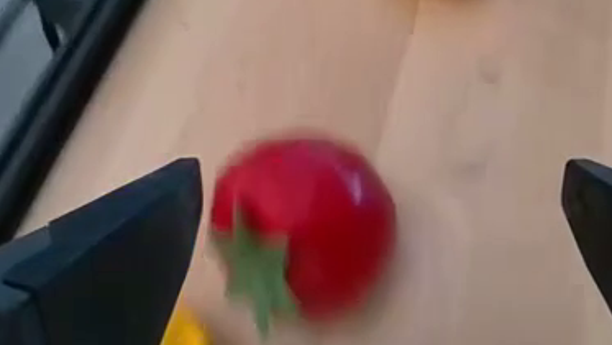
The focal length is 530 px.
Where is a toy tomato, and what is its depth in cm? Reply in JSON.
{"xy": [304, 219], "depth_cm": 16.6}
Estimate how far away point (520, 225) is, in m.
0.21
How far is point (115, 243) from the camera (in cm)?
7.2
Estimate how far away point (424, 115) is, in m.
0.25
